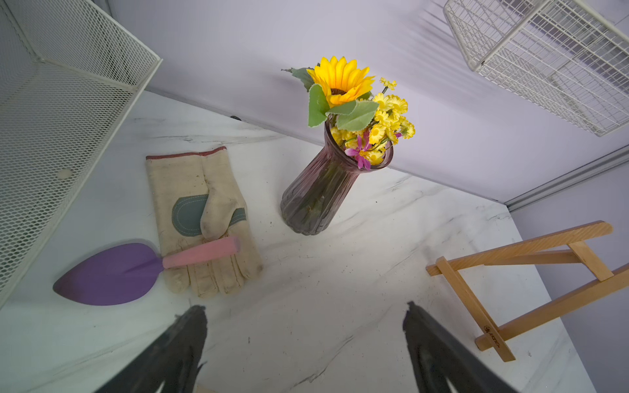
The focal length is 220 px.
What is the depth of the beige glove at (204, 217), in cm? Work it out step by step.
True size ≈ 23.4 cm
Edges: (194, 153), (216, 293)
Size in pixels = √((216 − 194)² + (293 − 153)²) = 142 px
Depth = focal length × true size ÷ size in pixels = 220 × 23.4 ÷ 142 = 36.3 cm
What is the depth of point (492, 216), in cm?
70.6
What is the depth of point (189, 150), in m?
0.415
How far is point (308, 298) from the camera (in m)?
0.373
